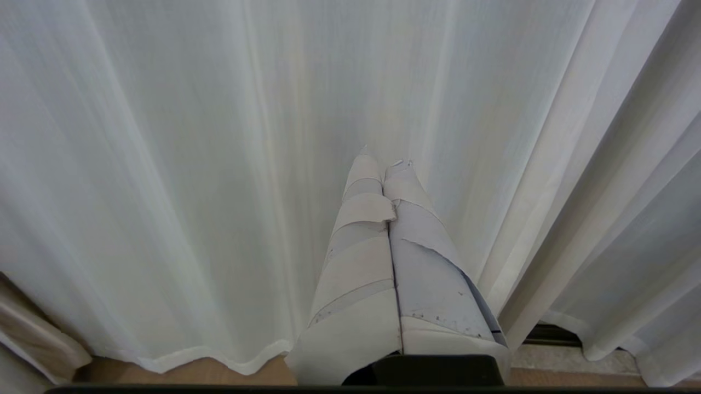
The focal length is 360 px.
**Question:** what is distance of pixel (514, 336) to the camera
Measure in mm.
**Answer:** about 864mm

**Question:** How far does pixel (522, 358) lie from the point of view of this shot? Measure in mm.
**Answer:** about 1071mm

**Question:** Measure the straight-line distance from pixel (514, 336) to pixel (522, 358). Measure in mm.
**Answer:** about 281mm

